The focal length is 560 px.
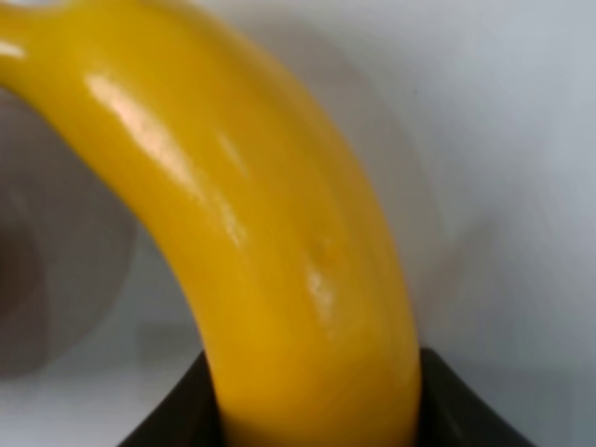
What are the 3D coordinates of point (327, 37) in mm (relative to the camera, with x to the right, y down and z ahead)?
(6, -35, 105)

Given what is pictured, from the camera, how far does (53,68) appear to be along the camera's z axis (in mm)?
80

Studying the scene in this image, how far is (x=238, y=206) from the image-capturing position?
0.245 feet

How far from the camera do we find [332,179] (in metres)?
0.079

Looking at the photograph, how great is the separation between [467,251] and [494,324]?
0.63 inches

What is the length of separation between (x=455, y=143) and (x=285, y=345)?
53mm

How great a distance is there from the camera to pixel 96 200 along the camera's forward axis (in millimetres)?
117

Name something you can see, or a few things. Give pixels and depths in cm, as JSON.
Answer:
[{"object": "banana", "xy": [280, 234], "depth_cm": 7.5}]

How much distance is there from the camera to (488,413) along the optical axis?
0.080 metres

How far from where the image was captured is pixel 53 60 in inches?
3.13

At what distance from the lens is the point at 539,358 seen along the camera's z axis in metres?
0.112

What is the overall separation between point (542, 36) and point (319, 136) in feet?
0.164

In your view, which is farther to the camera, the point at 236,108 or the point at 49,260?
the point at 49,260

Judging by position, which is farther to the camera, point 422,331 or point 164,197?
point 422,331

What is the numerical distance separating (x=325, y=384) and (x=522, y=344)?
5.4 centimetres

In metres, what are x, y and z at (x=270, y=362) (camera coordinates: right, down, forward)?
(-0.004, 0.019, 0.080)

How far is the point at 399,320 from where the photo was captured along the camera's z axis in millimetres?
84
